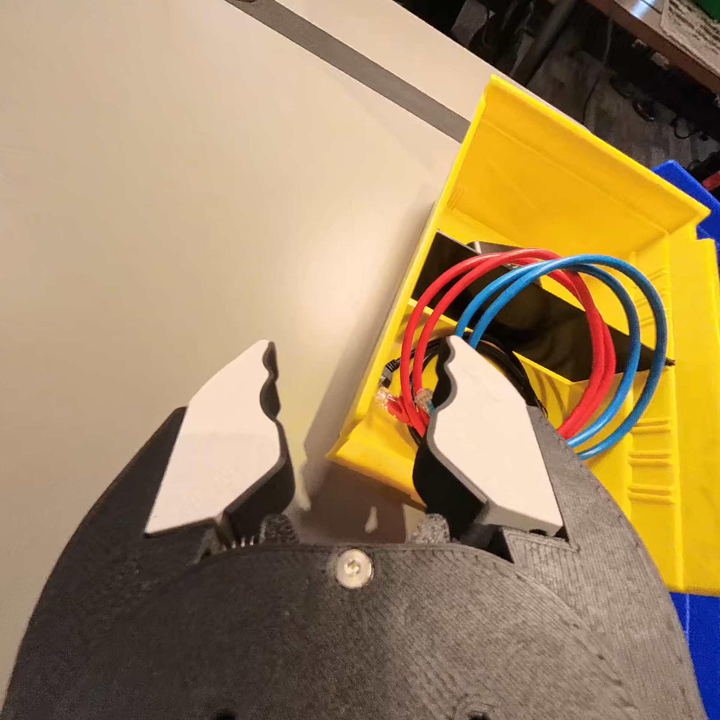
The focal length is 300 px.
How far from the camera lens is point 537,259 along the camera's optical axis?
18.8cm

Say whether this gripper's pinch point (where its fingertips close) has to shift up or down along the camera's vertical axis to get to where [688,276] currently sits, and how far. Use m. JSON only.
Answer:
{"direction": "up", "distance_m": 0.056}

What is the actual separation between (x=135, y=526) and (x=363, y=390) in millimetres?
84

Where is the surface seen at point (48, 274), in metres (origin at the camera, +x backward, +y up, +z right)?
(-0.199, 0.056, -0.205)

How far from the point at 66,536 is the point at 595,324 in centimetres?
33.9

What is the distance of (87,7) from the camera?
0.885 ft

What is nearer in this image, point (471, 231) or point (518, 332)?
point (518, 332)

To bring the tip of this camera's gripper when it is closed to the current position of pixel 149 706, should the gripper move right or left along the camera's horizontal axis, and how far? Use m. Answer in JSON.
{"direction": "left", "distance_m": 0.025}

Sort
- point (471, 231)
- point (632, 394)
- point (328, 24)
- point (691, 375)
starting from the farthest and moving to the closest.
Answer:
point (328, 24)
point (471, 231)
point (632, 394)
point (691, 375)

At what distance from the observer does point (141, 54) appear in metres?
0.271

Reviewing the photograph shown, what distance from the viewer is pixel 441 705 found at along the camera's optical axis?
0.037 meters

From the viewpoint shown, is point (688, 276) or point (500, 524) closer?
point (500, 524)

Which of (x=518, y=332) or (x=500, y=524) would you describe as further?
(x=518, y=332)

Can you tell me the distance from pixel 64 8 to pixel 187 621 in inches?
18.50

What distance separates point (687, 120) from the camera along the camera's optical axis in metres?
1.216

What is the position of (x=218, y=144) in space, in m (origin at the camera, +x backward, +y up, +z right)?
(-0.265, 0.189, -0.125)

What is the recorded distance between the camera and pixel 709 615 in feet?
0.936

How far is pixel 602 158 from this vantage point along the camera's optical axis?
244 mm

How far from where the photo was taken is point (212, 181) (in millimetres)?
253

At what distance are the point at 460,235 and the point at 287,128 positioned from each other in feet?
0.655

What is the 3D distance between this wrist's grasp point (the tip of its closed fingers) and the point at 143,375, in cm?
15.1

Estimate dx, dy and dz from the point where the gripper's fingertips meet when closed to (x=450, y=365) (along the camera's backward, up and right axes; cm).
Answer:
(3.8, -1.1, 3.3)

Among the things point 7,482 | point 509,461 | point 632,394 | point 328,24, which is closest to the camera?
point 509,461

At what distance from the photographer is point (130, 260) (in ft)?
0.709

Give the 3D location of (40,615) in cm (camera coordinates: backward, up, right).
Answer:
(-4.8, -4.1, -5.1)

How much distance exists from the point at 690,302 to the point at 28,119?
1.688ft

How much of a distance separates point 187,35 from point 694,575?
565 mm
